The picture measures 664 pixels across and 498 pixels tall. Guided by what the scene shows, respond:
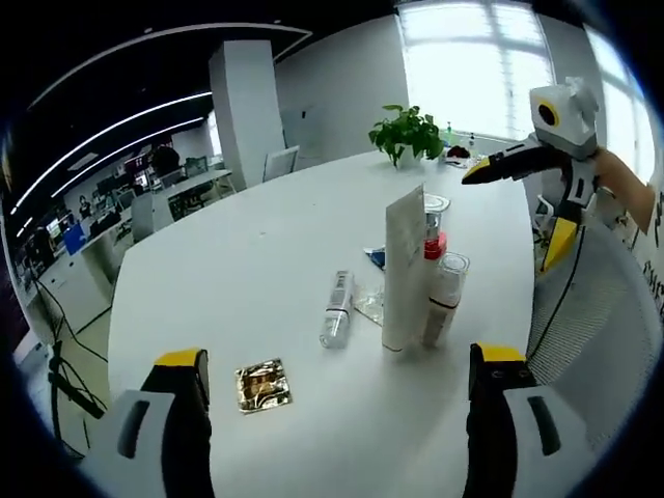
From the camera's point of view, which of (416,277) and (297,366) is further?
(297,366)

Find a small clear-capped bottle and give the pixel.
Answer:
(444,299)

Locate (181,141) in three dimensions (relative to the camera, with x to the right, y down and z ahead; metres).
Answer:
(-3.566, -2.441, 3.631)

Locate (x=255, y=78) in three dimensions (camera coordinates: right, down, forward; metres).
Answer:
(-1.054, -2.204, 2.064)

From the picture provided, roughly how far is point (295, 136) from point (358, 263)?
3503 mm

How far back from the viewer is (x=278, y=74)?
2796mm

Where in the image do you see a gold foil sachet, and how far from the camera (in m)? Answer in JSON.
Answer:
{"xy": [261, 385], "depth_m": 0.206}

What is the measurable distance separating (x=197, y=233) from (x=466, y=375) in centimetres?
78.0

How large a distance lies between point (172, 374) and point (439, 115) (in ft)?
8.786

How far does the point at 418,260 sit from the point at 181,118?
567.8 centimetres

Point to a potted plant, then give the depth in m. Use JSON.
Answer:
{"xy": [407, 133], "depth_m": 0.853}

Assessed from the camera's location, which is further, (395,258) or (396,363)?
(396,363)

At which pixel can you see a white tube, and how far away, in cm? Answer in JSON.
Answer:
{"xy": [403, 272], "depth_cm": 14.4}

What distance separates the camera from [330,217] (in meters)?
0.581

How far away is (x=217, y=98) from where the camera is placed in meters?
2.103

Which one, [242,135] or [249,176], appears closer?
[242,135]

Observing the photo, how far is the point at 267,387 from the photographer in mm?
204

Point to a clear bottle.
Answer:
[334,309]

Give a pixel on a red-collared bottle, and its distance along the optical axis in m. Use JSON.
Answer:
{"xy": [434, 237], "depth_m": 0.183}

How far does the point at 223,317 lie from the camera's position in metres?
0.305

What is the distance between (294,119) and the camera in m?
3.100

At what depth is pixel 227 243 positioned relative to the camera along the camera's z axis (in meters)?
0.533

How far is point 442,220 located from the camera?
1.624 feet
